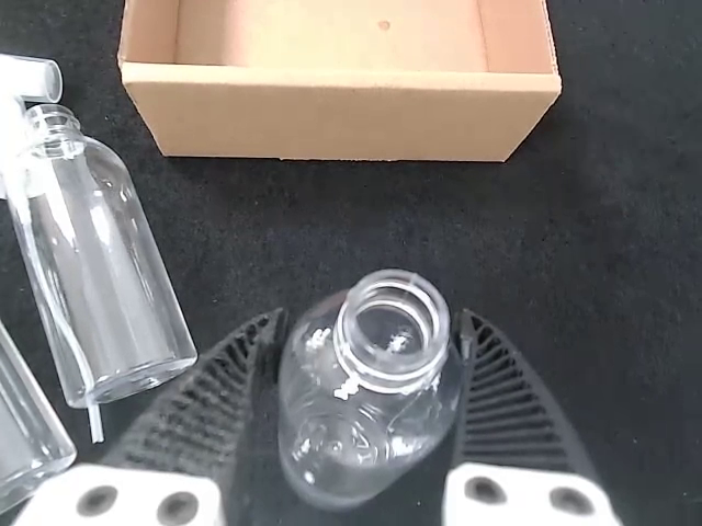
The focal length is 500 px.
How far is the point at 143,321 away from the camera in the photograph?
0.549ft

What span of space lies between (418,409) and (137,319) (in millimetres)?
102

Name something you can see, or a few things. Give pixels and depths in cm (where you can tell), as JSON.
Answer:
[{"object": "bottle", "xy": [373, 404]}, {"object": "cardboard box", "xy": [328, 105], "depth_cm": 18.1}]

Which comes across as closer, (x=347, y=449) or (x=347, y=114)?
(x=347, y=449)

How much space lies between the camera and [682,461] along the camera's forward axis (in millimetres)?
193

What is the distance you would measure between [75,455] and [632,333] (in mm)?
220

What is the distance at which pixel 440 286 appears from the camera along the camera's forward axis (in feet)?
0.68

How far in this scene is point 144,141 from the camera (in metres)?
0.22

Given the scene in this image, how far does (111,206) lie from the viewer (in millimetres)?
182

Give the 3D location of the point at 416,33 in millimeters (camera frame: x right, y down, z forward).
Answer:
(37, -114, 257)

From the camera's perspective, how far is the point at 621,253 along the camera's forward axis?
0.22 m

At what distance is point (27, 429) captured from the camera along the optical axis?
0.17 meters

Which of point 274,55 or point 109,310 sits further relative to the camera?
point 274,55

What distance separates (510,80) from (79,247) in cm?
16.0

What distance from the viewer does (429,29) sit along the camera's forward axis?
0.26 m

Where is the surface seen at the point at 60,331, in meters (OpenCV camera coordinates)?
(-0.094, 0.025, 0.165)

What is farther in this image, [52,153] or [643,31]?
[643,31]

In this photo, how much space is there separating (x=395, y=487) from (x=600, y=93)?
0.20 meters
